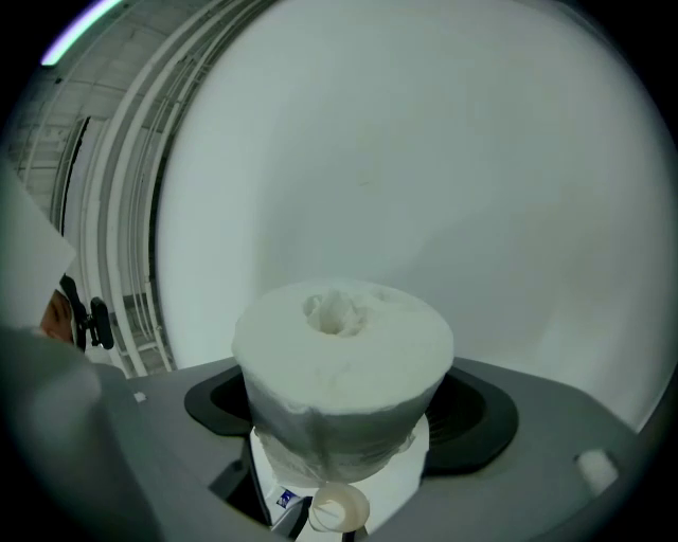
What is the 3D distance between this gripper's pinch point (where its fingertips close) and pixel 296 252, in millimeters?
99

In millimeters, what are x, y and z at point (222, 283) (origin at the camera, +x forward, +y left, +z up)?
(213, 179, -17)

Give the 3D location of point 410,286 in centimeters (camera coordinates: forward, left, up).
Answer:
(12.7, -5.9, -1.2)

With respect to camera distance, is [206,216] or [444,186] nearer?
[444,186]

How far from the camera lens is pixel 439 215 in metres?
0.112

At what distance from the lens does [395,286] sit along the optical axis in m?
0.131

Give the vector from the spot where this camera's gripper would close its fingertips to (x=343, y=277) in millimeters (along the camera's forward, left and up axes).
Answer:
(38, -10, 48)

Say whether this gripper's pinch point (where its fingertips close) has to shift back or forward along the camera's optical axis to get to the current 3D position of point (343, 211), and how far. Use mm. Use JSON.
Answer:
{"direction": "forward", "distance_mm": 31}

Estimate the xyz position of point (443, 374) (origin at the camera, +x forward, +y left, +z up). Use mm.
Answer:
(61, -50, -49)

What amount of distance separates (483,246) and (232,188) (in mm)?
296

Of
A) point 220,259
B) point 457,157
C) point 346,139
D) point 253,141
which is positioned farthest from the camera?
point 220,259

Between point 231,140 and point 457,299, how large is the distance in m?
0.363

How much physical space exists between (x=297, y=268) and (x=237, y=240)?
0.102 meters

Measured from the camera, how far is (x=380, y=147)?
0.119m

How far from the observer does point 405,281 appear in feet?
0.419

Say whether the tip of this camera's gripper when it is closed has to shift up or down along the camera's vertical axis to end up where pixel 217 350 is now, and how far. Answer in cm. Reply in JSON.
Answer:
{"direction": "down", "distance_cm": 10.4}

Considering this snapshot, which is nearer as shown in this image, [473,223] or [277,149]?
[473,223]

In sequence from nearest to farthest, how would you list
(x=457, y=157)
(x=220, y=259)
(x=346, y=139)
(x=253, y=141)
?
1. (x=457, y=157)
2. (x=346, y=139)
3. (x=253, y=141)
4. (x=220, y=259)

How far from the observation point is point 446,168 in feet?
0.341

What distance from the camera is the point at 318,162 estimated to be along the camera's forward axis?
5.52 inches

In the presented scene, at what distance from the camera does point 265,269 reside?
0.178m

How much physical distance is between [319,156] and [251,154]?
0.110 meters

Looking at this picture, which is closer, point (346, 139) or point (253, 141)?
point (346, 139)

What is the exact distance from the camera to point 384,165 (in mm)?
121

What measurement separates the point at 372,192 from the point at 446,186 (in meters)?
0.062

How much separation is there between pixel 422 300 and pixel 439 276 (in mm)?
24

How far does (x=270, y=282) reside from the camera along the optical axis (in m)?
0.177
